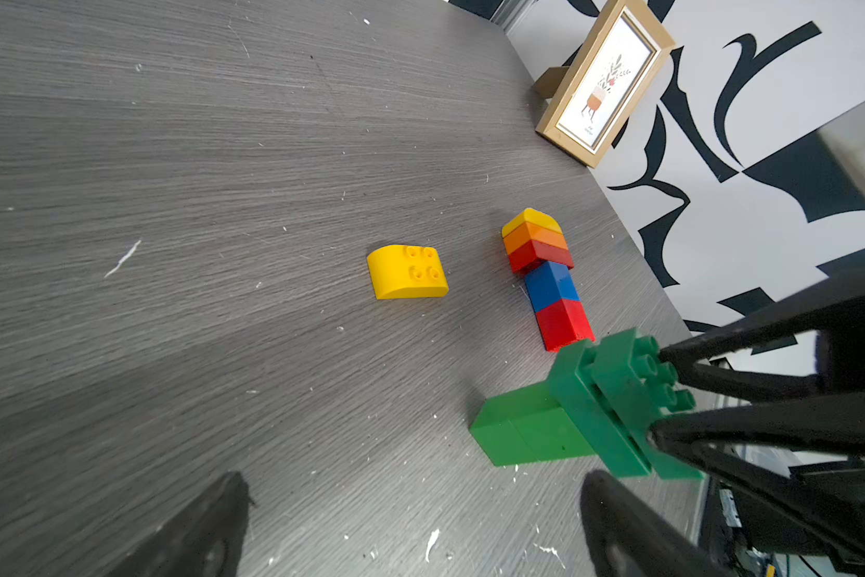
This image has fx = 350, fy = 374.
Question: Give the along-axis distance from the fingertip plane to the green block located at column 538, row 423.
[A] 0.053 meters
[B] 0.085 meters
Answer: B

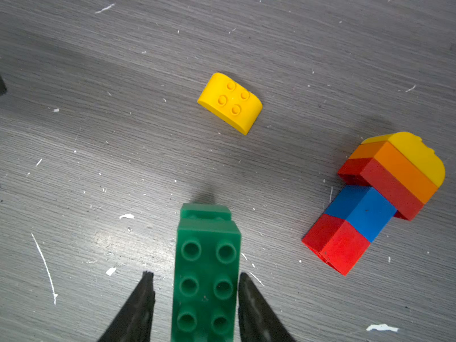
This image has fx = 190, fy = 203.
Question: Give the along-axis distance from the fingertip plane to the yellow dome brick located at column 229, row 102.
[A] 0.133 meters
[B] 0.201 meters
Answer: A

